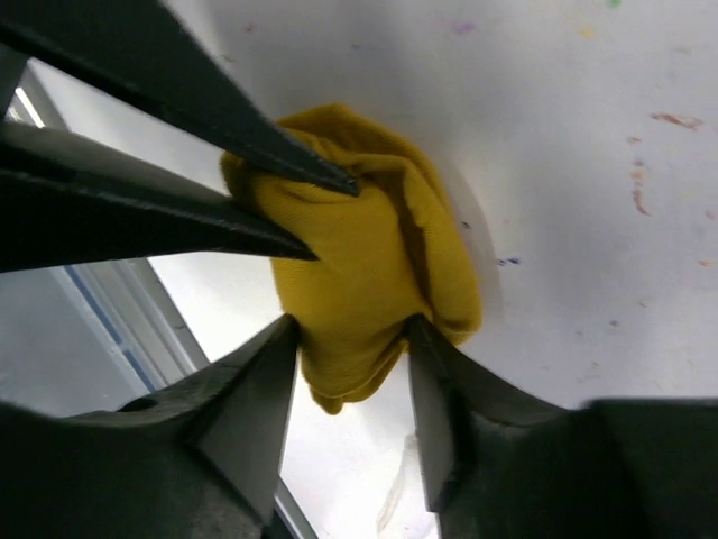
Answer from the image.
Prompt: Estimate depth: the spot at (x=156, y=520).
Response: 6.0 cm or so.

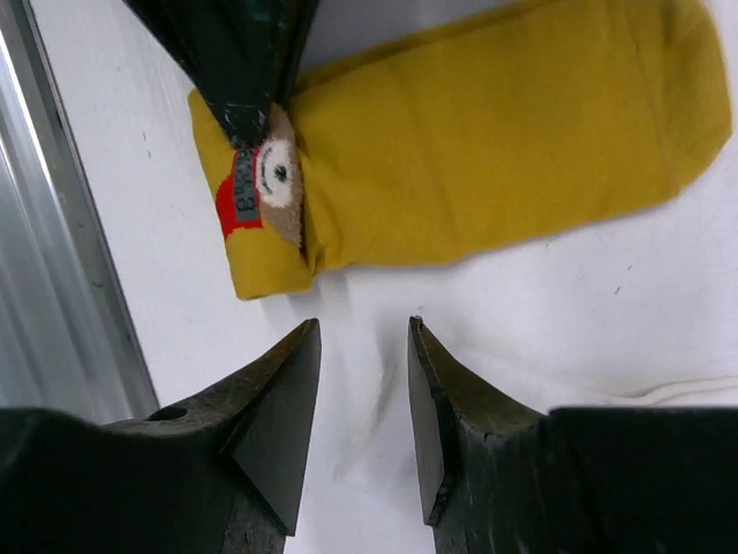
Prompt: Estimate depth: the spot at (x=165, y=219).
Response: 20.3 cm or so.

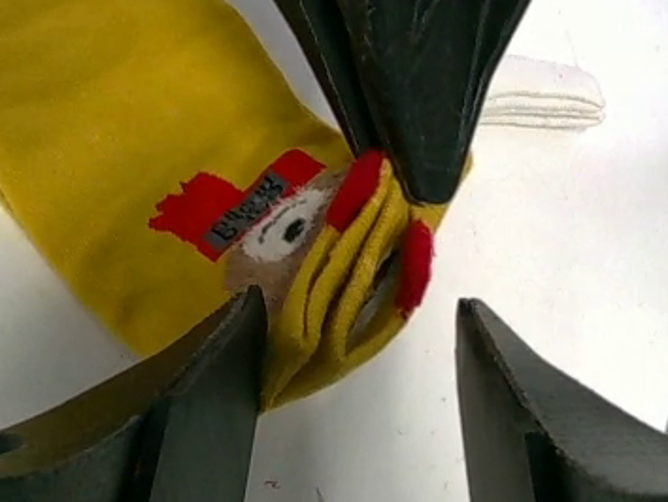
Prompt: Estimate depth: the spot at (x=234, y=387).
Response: 12.2 cm or so.

